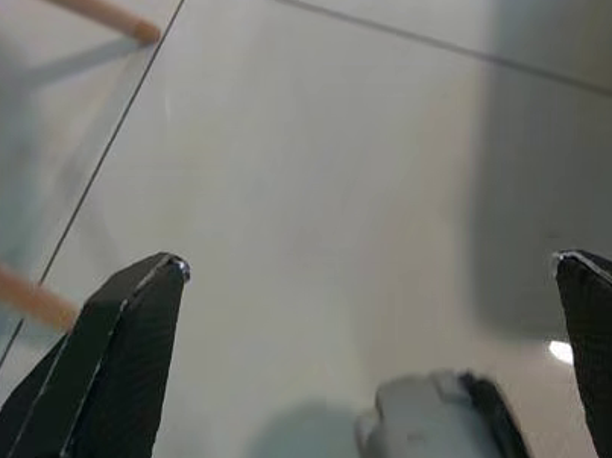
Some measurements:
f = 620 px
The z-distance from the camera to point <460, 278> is 24.6 inches.
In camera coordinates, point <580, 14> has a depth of 28.3 inches.
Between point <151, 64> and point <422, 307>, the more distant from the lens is point <151, 64>.
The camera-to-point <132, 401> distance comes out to 3.4 inches.
